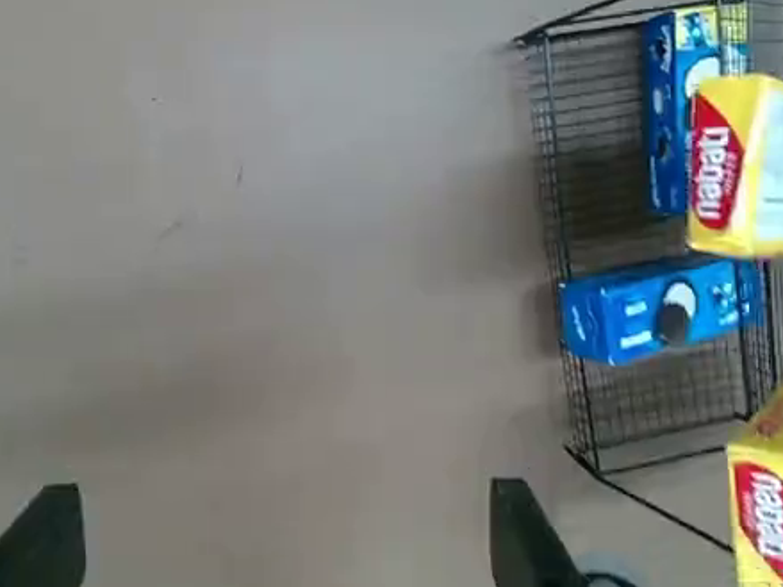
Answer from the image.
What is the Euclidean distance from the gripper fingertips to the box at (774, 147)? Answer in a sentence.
I'd put it at 34.3 cm.
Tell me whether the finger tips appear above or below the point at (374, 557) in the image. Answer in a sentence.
In the image, the finger tips are above the point at (374, 557).
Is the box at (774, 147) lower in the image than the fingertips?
No.
